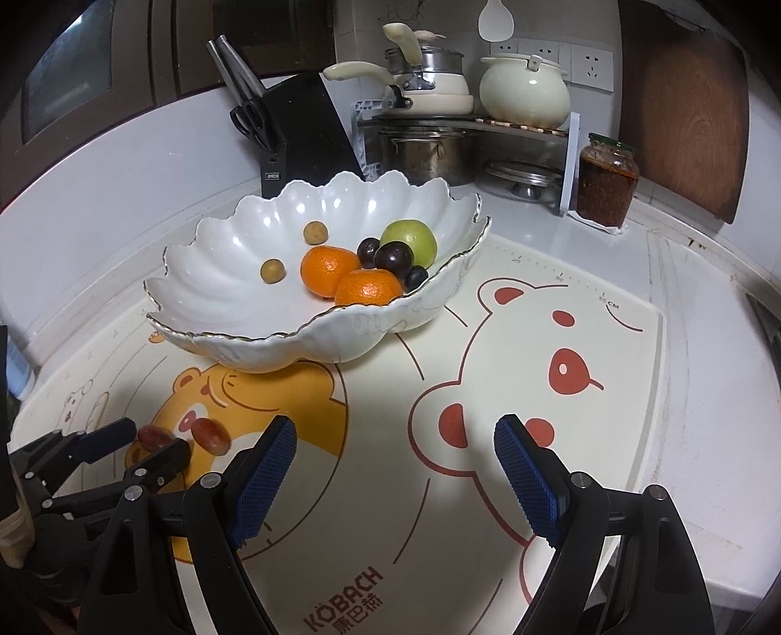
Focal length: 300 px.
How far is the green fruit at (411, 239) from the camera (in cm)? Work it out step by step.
True span: about 4.5 cm
Opposite edges: (388, 226), (436, 253)
Span in pixels = sqrt((436 - 388)^2 + (253 - 226)^2) = 55 px
Distance = focal length * true span / span in pixels = 300 * 4.5 / 55 = 24.5 cm
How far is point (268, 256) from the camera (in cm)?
30.2
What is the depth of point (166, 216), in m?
0.34
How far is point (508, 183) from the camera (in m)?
0.52
